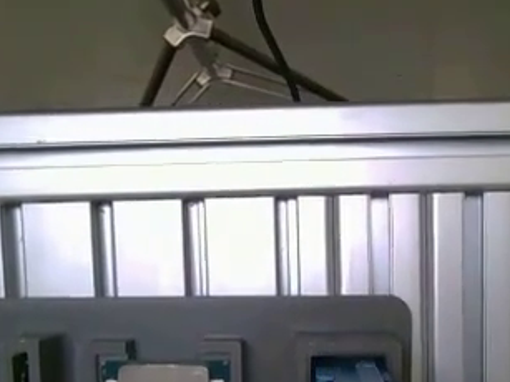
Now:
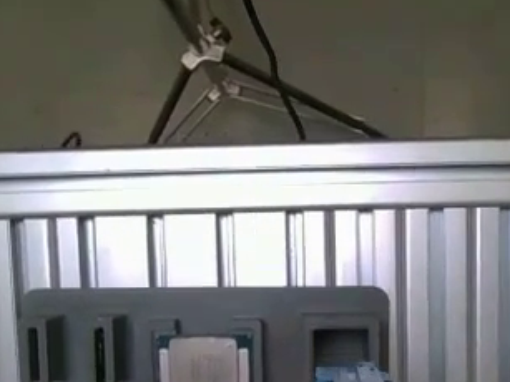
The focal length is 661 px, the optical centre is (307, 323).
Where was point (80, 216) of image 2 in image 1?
[4, 203]
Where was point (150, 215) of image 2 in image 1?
[96, 201]
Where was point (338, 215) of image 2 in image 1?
[343, 201]
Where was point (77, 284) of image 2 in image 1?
[0, 293]
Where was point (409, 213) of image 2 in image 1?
[437, 199]
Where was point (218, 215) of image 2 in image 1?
[185, 201]
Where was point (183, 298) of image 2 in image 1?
[139, 310]
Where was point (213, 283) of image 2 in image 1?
[179, 291]
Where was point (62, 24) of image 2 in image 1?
[38, 2]
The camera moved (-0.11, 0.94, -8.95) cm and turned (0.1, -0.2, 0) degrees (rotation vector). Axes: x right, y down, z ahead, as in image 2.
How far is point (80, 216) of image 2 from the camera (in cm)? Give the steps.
In image 1: (4, 203)
Lens distortion: small
With the camera's turn undone = (4, 203) rotated by (-0.1, 0.2, 0) degrees = (7, 204)
Shift in x = 7 - 80 = -73 px
Pixels from centre = 7 - 307 = -300 px
Depth = (focal length × move right - pixels from centre × move ahead) / shift = (661 × (-0.11) - (-300) × (-8.95)) / (-73) = (-72.71 - 2685) / (-73) = -2757.71 / (-73) = 37.8 cm
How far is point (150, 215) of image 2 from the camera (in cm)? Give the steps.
In image 1: (96, 201)
Lens distortion: small
With the camera's turn undone = (96, 201) rotated by (-0.1, 0.2, 0) degrees = (99, 202)
Shift in x = 99 - 150 = -51 px
Pixels from centre = 99 - 307 = -208 px
Depth = (focal length × move right - pixels from centre × move ahead) / shift = (661 × (-0.11) - (-208) × (-8.95)) / (-51) = (-72.71 - 1861.6) / (-51) = -1934.31 / (-51) = 37.9 cm
